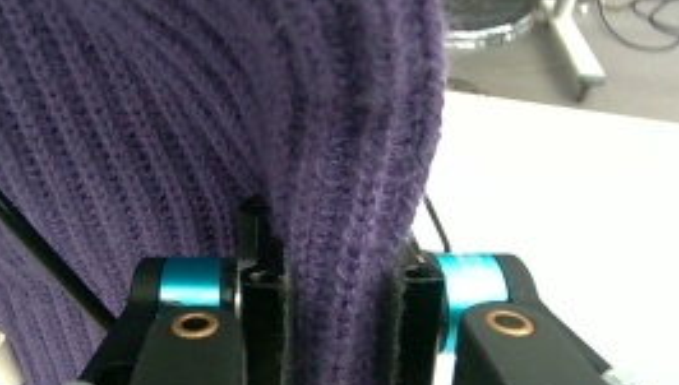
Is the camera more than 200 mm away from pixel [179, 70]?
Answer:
nope
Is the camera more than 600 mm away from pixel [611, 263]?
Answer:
nope
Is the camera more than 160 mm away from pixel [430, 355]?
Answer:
nope
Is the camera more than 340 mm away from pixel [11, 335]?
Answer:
nope
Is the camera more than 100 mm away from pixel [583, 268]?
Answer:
yep
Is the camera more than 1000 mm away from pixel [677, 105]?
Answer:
yep
